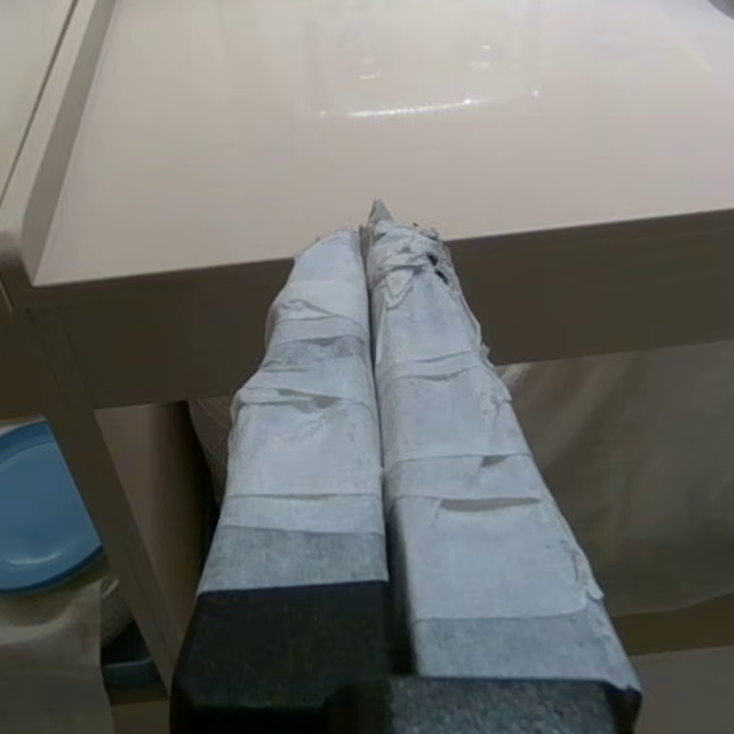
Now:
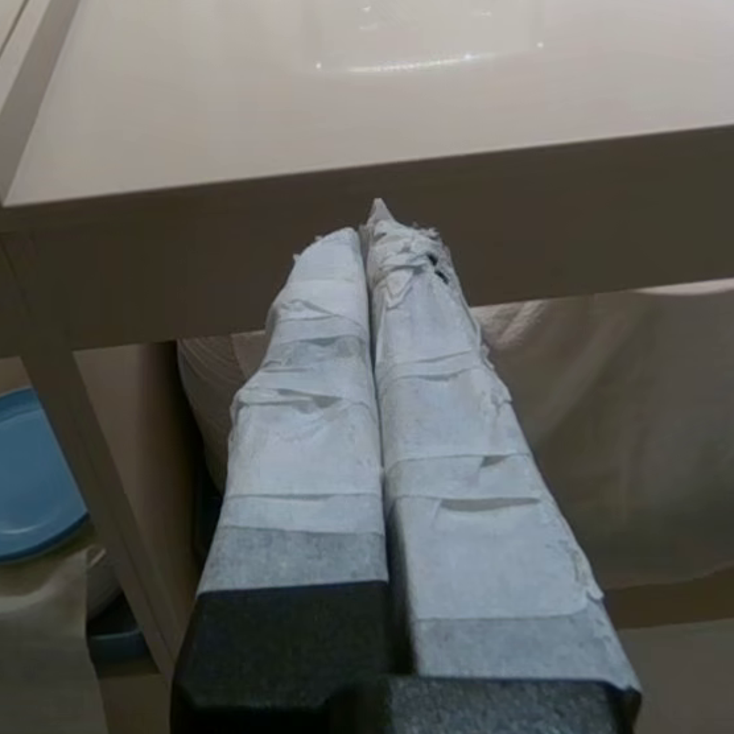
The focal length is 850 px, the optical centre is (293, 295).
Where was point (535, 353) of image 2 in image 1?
[530, 398]
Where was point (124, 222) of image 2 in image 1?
[145, 299]
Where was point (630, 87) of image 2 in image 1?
[615, 171]
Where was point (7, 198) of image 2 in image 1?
[37, 277]
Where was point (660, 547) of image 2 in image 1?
[651, 577]
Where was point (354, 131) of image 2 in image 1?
[359, 213]
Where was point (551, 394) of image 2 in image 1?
[546, 434]
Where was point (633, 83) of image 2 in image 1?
[618, 167]
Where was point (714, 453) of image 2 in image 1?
[702, 489]
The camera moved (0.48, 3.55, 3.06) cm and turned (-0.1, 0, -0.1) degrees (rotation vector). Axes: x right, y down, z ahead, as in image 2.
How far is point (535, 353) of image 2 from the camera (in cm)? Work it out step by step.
Same point in image 1: (530, 398)
Lens distortion: small
With the camera's turn undone = (530, 398) rotated by (0.1, 0, 0.1) degrees = (530, 397)
Shift in y = 397 − 353 = 44 px
Pixels from centre = 397 − 295 = 102 px
Depth = (focal length × move down − pixels from centre × move ahead) ÷ shift = (850 × 3.55 − 102 × 3.06) ÷ 44 = (3017.5 − 312.12) ÷ 44 = 2705.38 ÷ 44 = 61.5 cm
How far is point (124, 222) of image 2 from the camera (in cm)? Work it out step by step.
Same point in image 1: (145, 299)
Lens distortion: small
With the camera's turn undone = (145, 299) rotated by (0.1, 0, 0.1) degrees = (145, 297)
Shift in y = 297 − 222 = 75 px
Pixels from centre = 297 − 295 = 2 px
Depth = (focal length × move down − pixels from centre × move ahead) ÷ shift = (850 × 3.55 − 2 × 3.06) ÷ 75 = (3017.5 − 6.12) ÷ 75 = 3011.38 ÷ 75 = 40.2 cm
